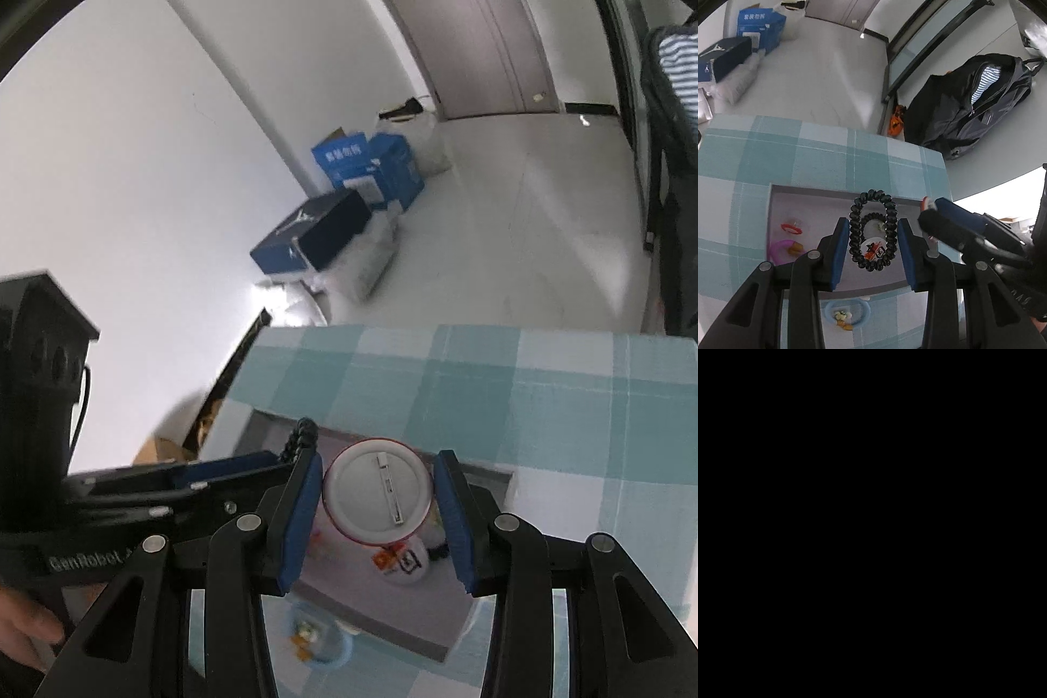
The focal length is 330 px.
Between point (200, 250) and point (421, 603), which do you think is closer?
point (421, 603)

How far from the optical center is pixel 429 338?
267 mm

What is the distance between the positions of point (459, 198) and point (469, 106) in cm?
123.9

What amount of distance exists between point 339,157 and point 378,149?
15.0 centimetres

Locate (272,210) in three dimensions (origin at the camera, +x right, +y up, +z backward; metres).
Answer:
(-0.283, 0.498, -1.105)

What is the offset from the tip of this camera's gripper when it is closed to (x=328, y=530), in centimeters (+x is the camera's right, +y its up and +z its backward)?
(-3.0, -8.2, -8.4)

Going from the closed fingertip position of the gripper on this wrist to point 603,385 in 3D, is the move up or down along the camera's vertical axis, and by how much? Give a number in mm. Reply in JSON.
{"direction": "up", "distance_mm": 24}

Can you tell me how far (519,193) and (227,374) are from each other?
1224 millimetres

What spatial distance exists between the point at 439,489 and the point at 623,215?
115.7 centimetres

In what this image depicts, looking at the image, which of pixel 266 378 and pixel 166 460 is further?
pixel 166 460

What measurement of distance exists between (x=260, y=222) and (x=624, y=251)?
1161 mm

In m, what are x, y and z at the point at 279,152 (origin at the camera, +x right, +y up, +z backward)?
(-0.279, 0.749, -1.088)

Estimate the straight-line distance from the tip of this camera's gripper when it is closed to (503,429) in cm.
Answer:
11.3

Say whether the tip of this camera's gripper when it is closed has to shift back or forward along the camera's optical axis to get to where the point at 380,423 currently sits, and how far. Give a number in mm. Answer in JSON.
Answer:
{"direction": "forward", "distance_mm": 120}

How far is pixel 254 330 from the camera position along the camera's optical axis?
1106mm

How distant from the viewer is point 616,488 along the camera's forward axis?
13.4 cm

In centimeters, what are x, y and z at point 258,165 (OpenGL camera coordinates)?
(-33.3, 65.5, -102.1)

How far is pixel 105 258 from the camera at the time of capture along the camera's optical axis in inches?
28.04

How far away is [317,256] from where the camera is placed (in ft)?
3.11

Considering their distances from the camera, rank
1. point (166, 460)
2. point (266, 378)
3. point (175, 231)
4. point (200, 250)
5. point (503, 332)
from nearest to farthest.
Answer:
1. point (503, 332)
2. point (266, 378)
3. point (166, 460)
4. point (175, 231)
5. point (200, 250)

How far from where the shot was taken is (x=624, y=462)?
5.46 inches

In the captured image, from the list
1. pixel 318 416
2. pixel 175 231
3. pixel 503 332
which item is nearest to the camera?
pixel 503 332

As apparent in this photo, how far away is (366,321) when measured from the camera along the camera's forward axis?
3.132 ft

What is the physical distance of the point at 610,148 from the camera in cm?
95.1

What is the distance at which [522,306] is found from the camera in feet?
2.43

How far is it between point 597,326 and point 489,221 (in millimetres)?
551

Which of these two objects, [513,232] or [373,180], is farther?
[373,180]
